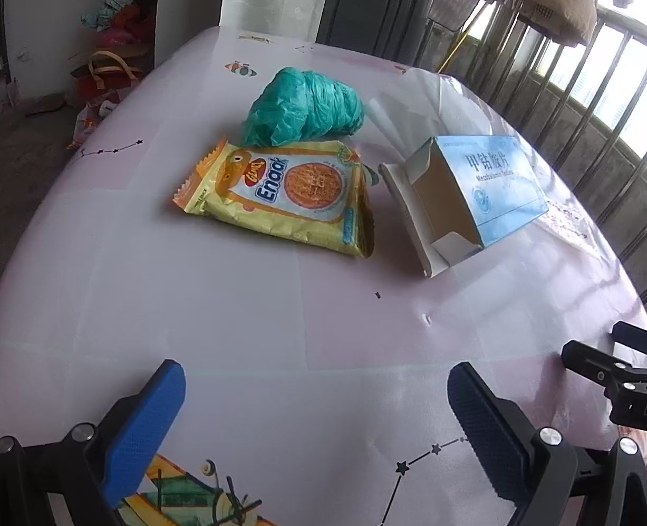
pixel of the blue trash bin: Not visible
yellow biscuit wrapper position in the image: (x=281, y=195)
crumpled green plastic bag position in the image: (x=305, y=108)
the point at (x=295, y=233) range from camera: 0.16 metres
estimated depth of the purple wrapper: Not found
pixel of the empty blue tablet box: (x=471, y=198)
